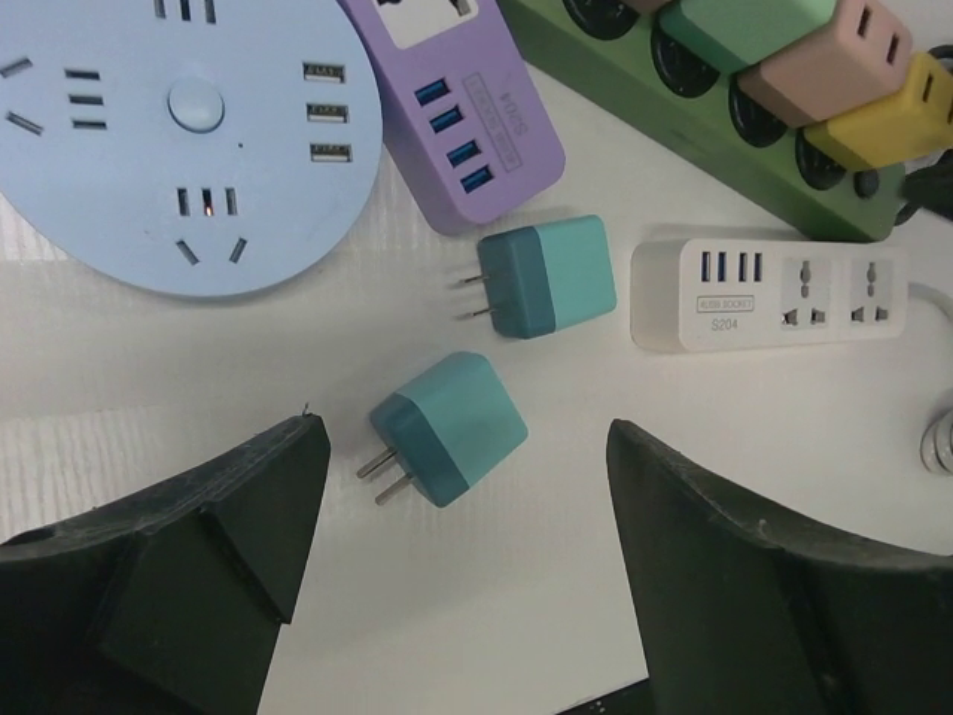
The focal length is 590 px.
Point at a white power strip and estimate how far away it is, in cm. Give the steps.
Pixel: (706, 294)
Endpoints: (769, 240), (769, 346)
Apparent size = 346 − 240 = 106 px
True size ≈ 4.8 cm
Depth = focal length × true size ÷ apparent size = 590 × 4.8 ÷ 106 = 26.7 cm
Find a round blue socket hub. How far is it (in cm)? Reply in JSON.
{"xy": [189, 142], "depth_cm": 16.4}
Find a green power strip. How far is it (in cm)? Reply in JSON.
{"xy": [700, 118], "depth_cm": 24.0}
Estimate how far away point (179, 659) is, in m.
0.080
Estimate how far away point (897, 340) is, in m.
0.355
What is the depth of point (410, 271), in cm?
22.4
